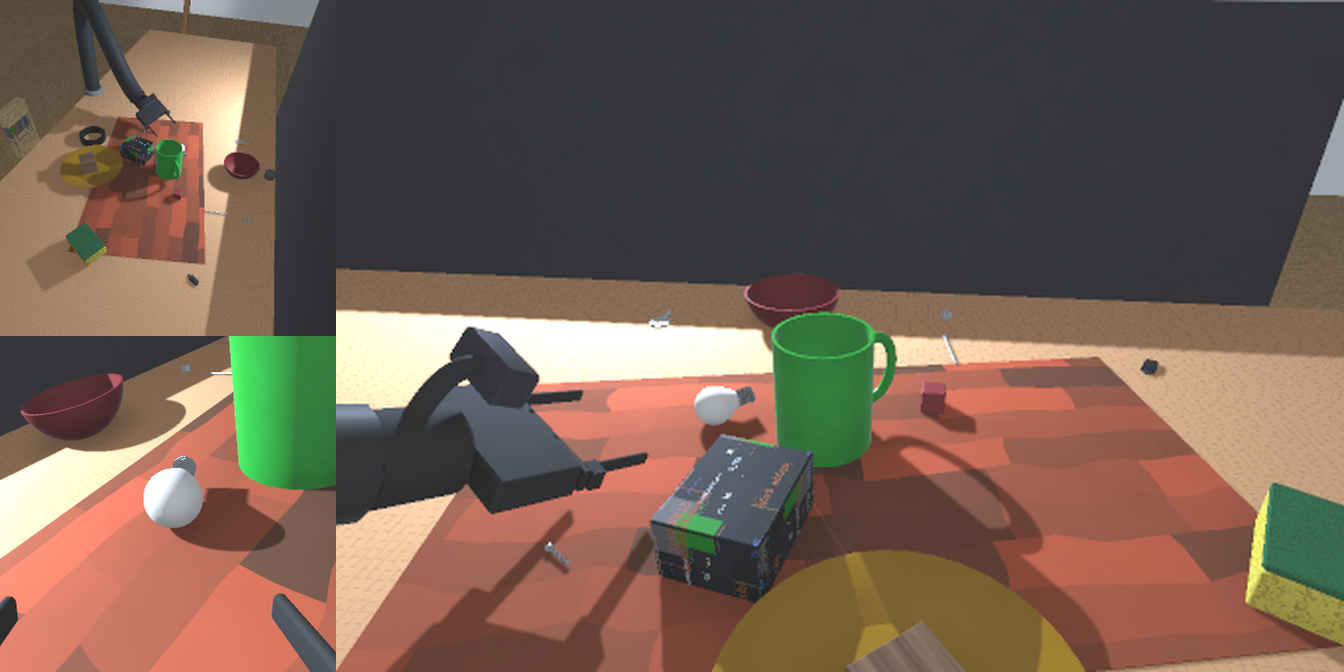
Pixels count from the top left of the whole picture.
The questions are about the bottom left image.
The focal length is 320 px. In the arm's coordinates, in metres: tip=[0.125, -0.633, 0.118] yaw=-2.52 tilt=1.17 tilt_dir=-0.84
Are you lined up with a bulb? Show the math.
Bulb: pixel (174, 494)
Where the gripper would land if it went straight down: (169, 667)
Gap right in the image: about 0.014 m
Gap up in the image: about 0.082 m
Image right, in the arm's axes = (cos(yaw), sin(yaw)) = (cos(-2.52), sin(-2.52)) = (-0.813, -0.582)
Image up, in the arm's axes = (-sin(yaw), cos(yaw)) = (0.582, -0.813)
Move = gap right * image right + gap up * image up = 0.014 * (-0.813, -0.582) + 0.082 * (0.582, -0.813) = (0.036, -0.075) m
Target = tip + move = (0.125, -0.633) + (0.036, -0.075) = (0.161, -0.708) m
Length of the move = sqrt(0.036^2 + (-0.075)^2) = 0.083 m
Lined up (within 0.02 m)? 0.083 >= 0.02, so no
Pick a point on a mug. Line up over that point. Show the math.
Mug: pixel (308, 402)
Where the gripper would land if it went straight down: (169, 667)
Gap right in the image: about 0.094 m
Gap up in the image: about 0.104 m
Image right, in the arm's axes = (cos(yaw), sin(yaw)) = (cos(-2.52), sin(-2.52)) = (-0.813, -0.582)
Image up, in the arm's axes = (-sin(yaw), cos(yaw)) = (0.582, -0.813)
Move = gap right * image right + gap up * image up = 0.094 * (-0.813, -0.582) + 0.104 * (0.582, -0.813) = (-0.016, -0.139) m
Target = tip + move = (0.125, -0.633) + (-0.016, -0.139) = (0.109, -0.772) m
Length of the move = sqrt((-0.016)^2 + (-0.139)^2) = 0.140 m
Lined up already (within 0.02 m)? 0.140 >= 0.02, so no
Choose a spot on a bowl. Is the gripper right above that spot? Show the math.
Bowl: pixel (78, 416)
Where the gripper would land if it went straight down: (169, 667)
Gap right in the image: about -0.070 m
Gap up in the image: about 0.249 m
Image right, in the arm's axes = (cos(yaw), sin(yaw)) = (cos(-2.52), sin(-2.52)) = (-0.813, -0.582)
Image up, in the arm's axes = (-sin(yaw), cos(yaw)) = (0.582, -0.813)
Move = gap right * image right + gap up * image up = -0.070 * (-0.813, -0.582) + 0.249 * (0.582, -0.813) = (0.202, -0.162) m
Target = tip + move = (0.125, -0.633) + (0.202, -0.162) = (0.327, -0.795) m
Length of the move = sqrt(0.202^2 + (-0.162)^2) = 0.259 m
Lined up (within 0.02 m)? 0.259 >= 0.02, so no
